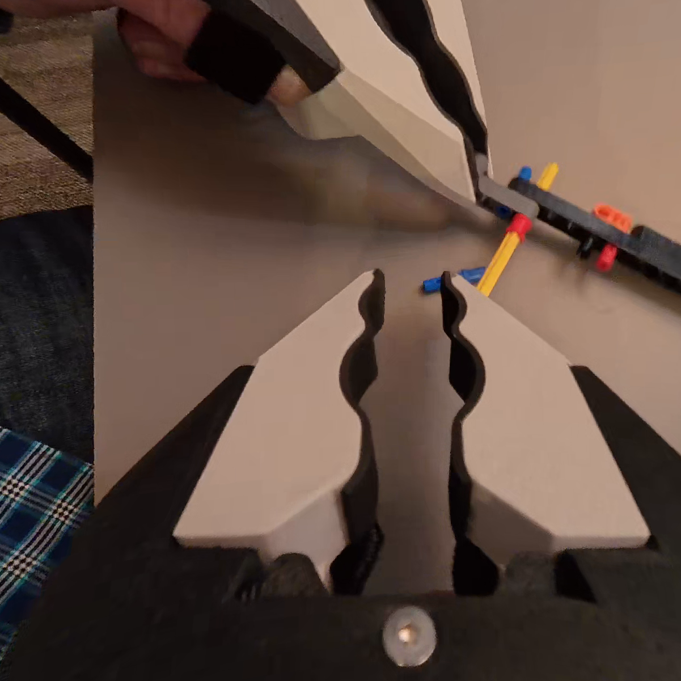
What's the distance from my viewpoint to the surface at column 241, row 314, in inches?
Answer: The depth is 7.1 inches.
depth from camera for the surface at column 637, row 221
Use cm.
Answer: Roughly 16.0 centimeters.
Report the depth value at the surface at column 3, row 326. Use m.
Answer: It's 0.220 meters away.
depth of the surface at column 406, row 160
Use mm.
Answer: The surface at column 406, row 160 sits about 139 millimeters away.
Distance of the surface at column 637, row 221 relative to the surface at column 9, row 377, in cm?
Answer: 26.1 centimeters or so.
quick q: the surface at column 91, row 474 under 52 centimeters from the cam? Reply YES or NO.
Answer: YES.
